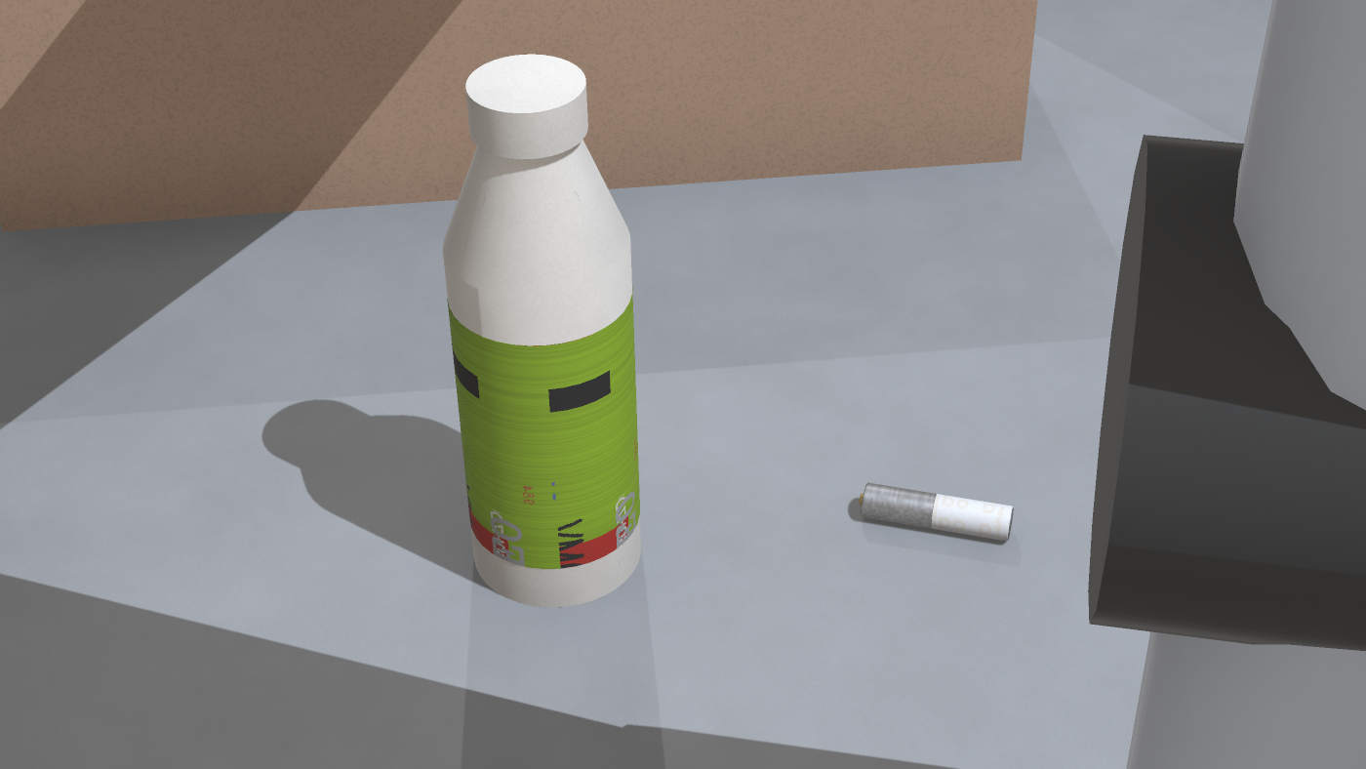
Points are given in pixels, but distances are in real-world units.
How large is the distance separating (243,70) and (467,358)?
0.23 m

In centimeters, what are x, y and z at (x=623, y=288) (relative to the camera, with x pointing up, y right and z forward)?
(2.5, -1.5, 53.1)

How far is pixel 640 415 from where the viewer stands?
2.131ft

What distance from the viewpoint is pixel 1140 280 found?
307mm

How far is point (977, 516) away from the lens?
59.5cm

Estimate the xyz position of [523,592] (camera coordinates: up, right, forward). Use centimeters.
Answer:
(-6.0, -4.6, 57.8)

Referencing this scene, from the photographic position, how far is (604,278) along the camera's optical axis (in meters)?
0.52

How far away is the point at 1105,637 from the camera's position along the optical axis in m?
0.57

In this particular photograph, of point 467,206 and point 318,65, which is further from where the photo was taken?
point 318,65

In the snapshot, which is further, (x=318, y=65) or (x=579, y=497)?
(x=318, y=65)

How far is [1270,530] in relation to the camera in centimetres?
30.6

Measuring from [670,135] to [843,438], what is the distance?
16.3 centimetres

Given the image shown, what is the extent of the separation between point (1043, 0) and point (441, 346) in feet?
1.13

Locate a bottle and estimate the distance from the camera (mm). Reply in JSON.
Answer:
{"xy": [542, 343], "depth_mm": 522}

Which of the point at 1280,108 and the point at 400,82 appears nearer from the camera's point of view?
the point at 1280,108

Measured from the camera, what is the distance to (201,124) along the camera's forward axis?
2.371 ft

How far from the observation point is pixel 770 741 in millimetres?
538

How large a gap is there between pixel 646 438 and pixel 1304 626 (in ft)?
1.11
